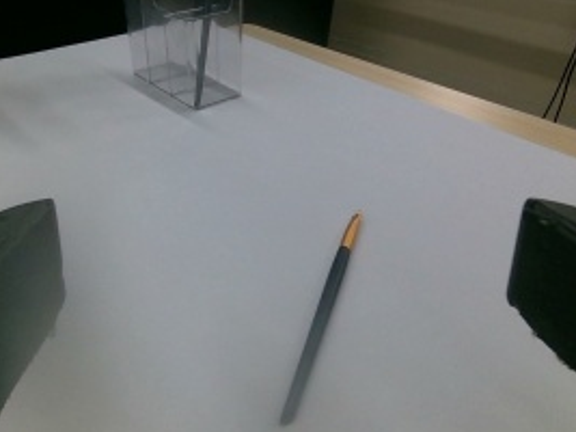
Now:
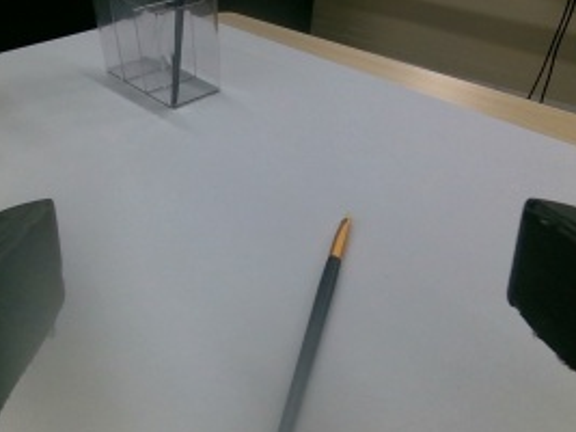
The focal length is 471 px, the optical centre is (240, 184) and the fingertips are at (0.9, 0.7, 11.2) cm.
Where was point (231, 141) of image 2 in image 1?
[250, 142]
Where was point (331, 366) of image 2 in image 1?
[332, 364]
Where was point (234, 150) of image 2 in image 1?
[252, 150]
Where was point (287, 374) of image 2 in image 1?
[288, 373]
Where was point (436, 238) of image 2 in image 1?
[442, 239]
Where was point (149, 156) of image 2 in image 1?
[173, 153]
